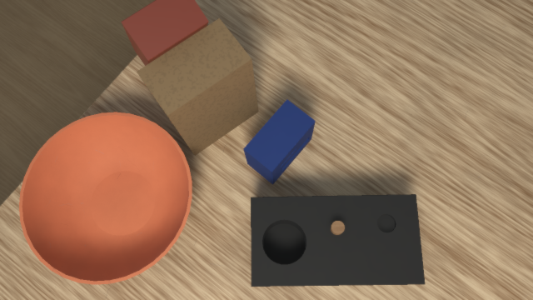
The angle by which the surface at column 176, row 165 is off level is 59°.
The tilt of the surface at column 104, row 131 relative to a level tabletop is 61°.
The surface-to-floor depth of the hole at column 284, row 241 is 3.0 cm.
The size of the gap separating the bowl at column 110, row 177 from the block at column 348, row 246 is 5.4 cm.
